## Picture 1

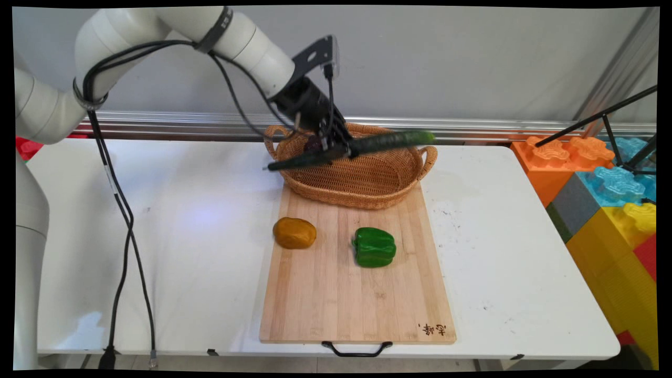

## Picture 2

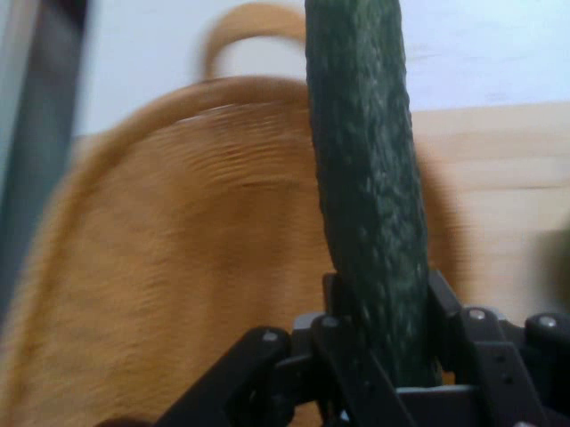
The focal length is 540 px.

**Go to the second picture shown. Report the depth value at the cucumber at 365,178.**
6 in.

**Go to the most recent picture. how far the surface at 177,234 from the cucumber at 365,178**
10 in.

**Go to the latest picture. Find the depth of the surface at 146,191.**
15 in.

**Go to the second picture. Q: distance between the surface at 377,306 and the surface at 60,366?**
10 in.

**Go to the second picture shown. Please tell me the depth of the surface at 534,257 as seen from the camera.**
15 in.

